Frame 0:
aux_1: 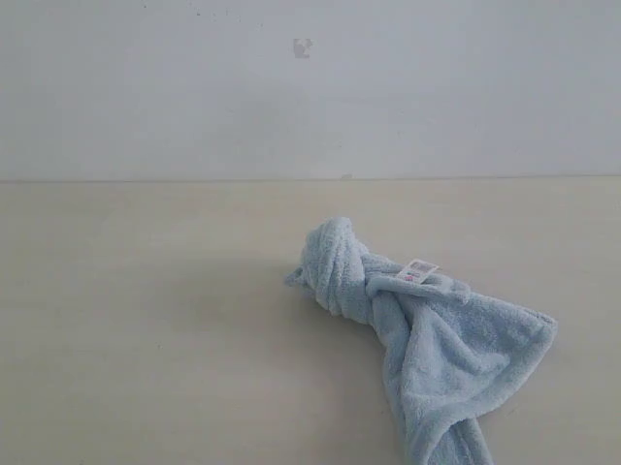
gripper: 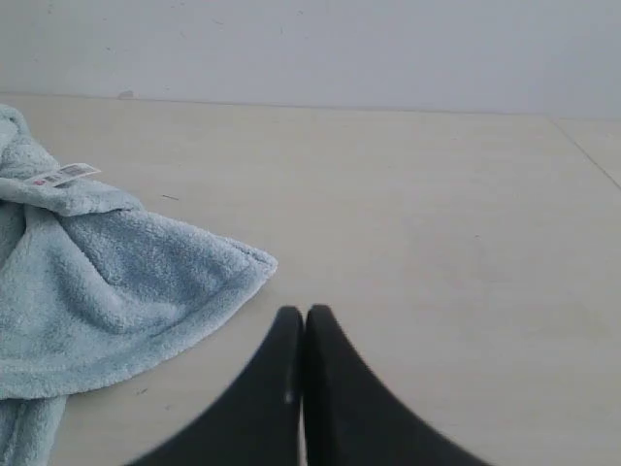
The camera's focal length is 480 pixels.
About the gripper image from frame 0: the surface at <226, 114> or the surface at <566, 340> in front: surface at <566, 340>
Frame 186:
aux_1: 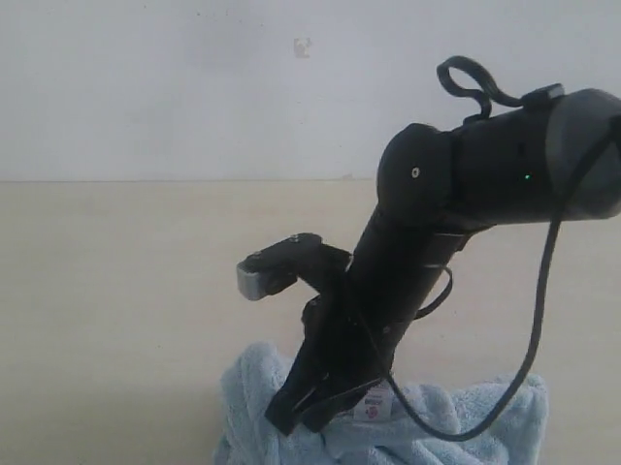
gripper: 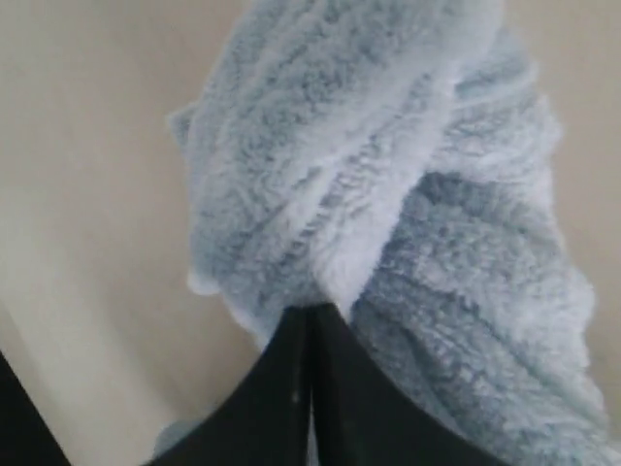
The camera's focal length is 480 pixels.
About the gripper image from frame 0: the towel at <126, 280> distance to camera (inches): 12.9
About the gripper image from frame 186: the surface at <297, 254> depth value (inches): 4.5
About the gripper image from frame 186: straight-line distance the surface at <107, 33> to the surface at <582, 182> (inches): 7.6
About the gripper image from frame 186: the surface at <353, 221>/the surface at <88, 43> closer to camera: surface at <353, 221>
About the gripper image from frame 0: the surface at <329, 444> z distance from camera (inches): 2.6
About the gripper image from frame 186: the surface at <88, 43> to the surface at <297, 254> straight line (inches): 6.1
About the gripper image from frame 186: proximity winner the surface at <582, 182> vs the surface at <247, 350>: surface at <582, 182>
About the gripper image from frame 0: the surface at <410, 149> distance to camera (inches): 21.5
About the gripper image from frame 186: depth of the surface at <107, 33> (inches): 8.0
